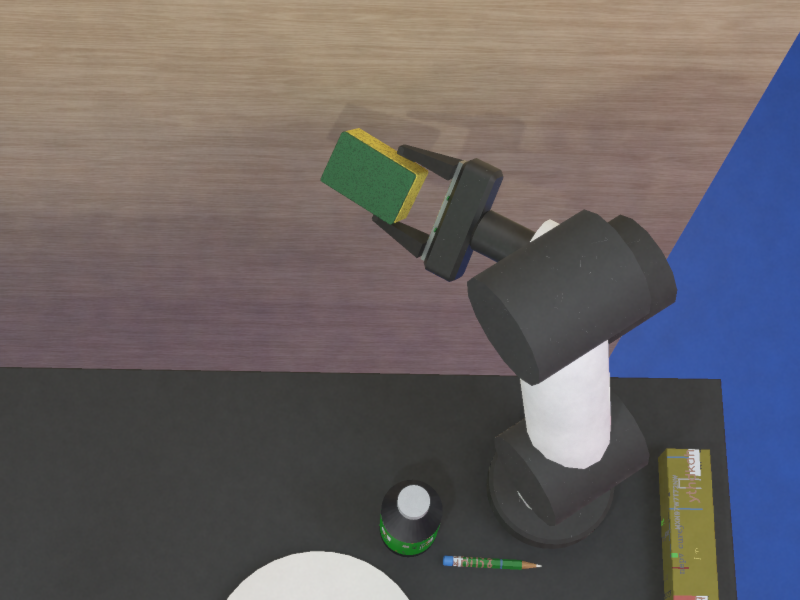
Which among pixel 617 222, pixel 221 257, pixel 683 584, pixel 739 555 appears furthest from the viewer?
pixel 739 555

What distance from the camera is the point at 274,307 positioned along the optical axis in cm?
198.4

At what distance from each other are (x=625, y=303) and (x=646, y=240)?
0.212 m

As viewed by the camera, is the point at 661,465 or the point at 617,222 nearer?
the point at 617,222

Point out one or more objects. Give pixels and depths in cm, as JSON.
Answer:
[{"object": "bottle", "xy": [410, 518], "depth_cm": 127.7}, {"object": "sponge", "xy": [373, 175], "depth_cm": 131.7}]

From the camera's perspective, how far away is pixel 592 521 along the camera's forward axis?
1.379 metres

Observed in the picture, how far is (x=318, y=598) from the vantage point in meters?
1.374

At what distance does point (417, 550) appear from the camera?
136.2cm

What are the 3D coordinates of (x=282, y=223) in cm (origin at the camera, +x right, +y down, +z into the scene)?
(-14.5, -9.4, 169.1)

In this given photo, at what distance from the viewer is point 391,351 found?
2.177 meters

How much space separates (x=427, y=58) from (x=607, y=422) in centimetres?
38.8

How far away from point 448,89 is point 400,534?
0.440 metres

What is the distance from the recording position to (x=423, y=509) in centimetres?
127.2

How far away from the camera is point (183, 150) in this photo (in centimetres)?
150.1

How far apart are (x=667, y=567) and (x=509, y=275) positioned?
1.606 feet

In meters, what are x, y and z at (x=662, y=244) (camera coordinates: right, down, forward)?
(0.334, -0.071, 1.746)

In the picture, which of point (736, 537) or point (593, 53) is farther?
point (736, 537)

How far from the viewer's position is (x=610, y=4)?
1217 mm
